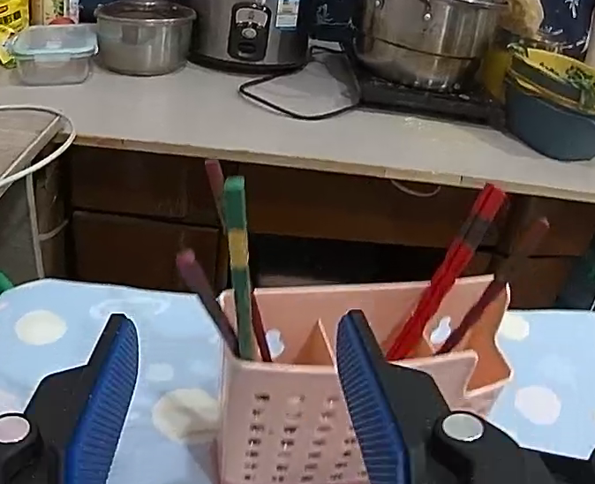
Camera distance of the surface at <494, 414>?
43.2 centimeters

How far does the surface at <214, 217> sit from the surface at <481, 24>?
57.9 centimeters

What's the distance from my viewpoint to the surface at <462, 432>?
7.7 centimeters

